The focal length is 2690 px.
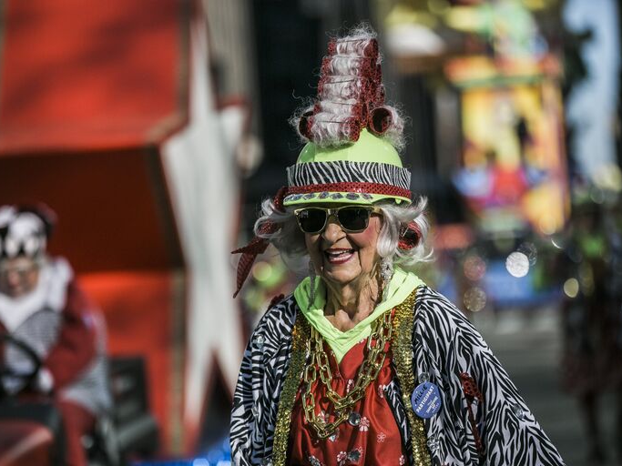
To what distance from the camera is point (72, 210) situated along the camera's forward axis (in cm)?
1909

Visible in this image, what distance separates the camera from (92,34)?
2023 cm

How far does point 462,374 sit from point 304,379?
55 cm

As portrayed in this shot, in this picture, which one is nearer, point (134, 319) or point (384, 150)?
point (384, 150)

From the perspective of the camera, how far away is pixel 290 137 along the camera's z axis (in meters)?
68.1

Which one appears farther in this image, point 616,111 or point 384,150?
point 616,111

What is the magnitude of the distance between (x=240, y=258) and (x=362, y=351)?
95 centimetres

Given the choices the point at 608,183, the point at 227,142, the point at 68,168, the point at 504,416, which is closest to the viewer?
the point at 504,416

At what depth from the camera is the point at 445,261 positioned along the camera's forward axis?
54.6 m

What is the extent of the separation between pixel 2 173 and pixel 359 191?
1205 cm

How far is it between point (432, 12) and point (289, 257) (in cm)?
5071

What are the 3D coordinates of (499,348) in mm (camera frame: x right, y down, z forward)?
(2853, 1743, 40719)

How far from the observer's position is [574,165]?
1627 inches

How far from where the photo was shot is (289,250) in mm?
7492

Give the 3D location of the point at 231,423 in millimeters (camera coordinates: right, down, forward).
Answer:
(-212, 511, 7211)

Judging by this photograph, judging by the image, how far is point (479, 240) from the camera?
194 feet

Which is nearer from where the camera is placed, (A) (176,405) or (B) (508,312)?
(A) (176,405)

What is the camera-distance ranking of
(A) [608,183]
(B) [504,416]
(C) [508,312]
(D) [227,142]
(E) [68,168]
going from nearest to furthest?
(B) [504,416] → (E) [68,168] → (D) [227,142] → (A) [608,183] → (C) [508,312]

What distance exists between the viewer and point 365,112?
7.05 metres

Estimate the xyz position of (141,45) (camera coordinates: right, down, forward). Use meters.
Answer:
(-1.27, -1.40, 20.12)

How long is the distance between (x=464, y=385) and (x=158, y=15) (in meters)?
13.8

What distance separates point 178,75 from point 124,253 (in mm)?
1391

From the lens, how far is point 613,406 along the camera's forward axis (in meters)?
25.3
